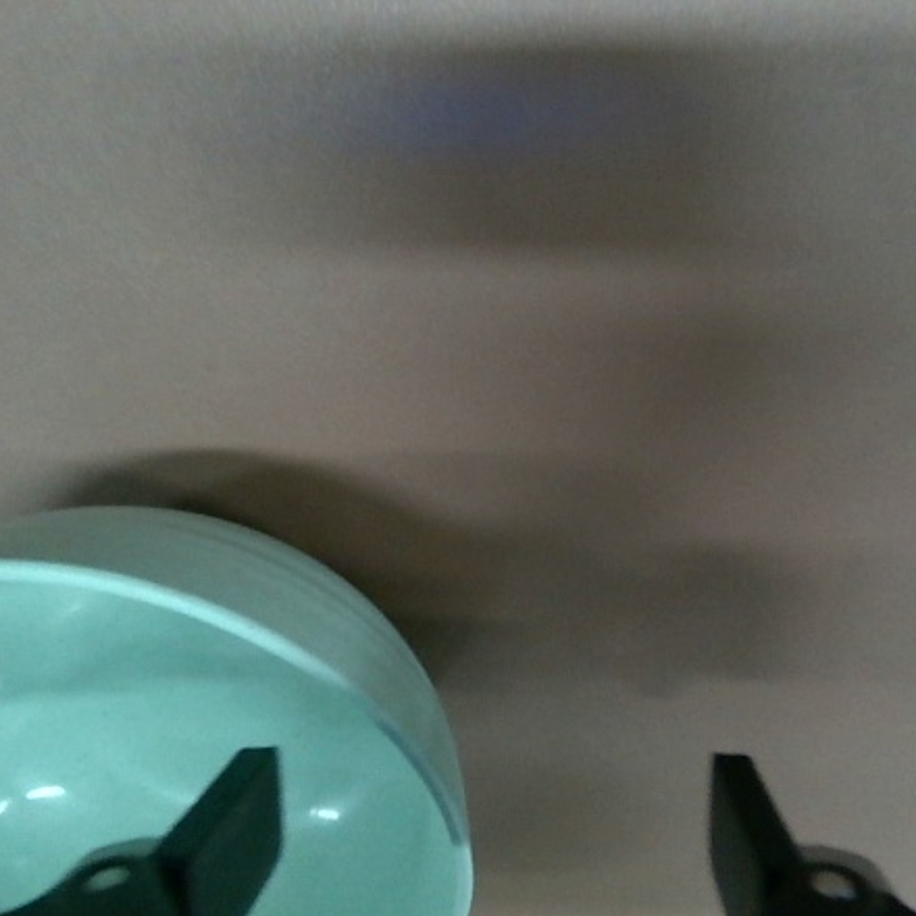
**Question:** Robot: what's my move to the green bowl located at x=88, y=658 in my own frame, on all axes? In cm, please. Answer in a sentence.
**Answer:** Move the gripper 9.4 centimeters to the left, 1.8 centimeters up and 2.0 centimeters forward.

